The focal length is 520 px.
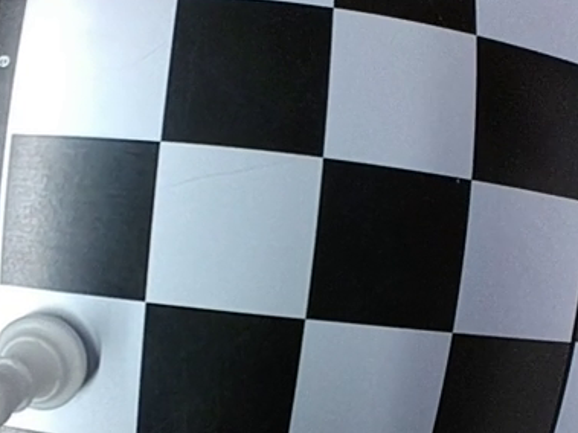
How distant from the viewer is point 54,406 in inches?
3.56

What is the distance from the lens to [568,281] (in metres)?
0.11

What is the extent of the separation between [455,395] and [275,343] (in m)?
0.04

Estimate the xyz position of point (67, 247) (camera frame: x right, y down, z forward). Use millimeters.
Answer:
(-43, 6, 96)

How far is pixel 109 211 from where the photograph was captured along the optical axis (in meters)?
0.10

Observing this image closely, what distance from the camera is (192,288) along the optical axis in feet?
0.32

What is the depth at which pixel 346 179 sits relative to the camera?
0.10 m

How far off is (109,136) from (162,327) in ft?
0.13

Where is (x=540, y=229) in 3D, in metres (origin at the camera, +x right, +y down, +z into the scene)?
(0.055, 0.002, 0.106)

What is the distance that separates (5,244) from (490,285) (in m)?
0.10

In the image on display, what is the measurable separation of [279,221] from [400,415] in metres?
0.05

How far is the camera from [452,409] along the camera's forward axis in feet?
0.34

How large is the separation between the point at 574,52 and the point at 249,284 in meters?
0.09

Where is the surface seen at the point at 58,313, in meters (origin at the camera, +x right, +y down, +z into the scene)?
(-0.046, 0.019, 0.096)

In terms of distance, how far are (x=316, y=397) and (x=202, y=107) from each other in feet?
0.20

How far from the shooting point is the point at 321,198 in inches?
3.99

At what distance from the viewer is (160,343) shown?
0.322 ft

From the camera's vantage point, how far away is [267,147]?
0.329 ft
